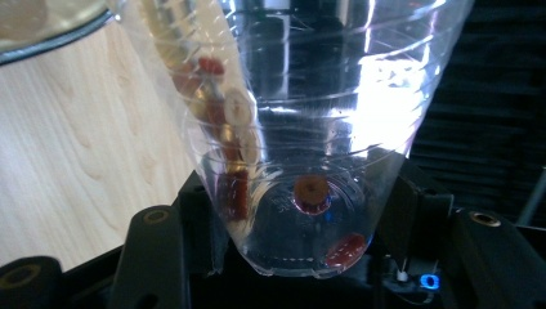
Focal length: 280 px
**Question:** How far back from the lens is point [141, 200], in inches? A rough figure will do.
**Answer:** about 13 inches

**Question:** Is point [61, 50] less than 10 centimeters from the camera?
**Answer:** no

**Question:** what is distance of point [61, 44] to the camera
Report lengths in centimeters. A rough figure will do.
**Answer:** about 9 centimeters

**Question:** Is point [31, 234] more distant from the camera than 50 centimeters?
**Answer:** no

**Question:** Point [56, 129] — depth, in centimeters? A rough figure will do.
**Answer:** about 22 centimeters

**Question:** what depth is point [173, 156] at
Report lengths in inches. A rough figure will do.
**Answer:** about 15 inches

